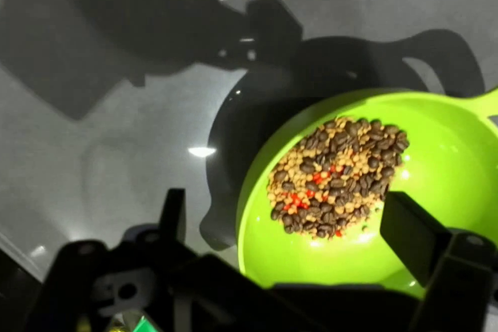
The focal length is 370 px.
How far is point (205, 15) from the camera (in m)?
0.265
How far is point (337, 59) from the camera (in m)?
0.282
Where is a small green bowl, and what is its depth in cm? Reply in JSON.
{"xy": [459, 174], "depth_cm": 28.0}
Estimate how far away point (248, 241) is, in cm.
26.5
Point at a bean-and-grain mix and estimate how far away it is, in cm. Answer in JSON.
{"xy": [332, 176], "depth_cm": 29.4}
